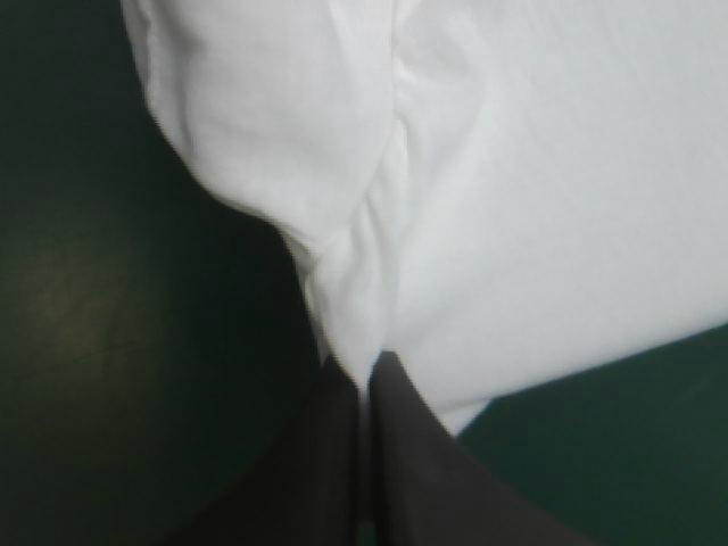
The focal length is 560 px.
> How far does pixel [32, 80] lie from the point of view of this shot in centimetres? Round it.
14 centimetres
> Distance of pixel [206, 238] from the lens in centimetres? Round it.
15 centimetres
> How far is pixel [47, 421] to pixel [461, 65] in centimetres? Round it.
14 centimetres
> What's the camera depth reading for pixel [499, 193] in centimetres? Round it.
15 centimetres
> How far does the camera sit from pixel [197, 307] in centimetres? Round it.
15 centimetres
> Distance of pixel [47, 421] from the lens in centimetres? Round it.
15 centimetres
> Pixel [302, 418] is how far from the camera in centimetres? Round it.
9 centimetres
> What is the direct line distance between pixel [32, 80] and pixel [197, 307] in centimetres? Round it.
7 centimetres
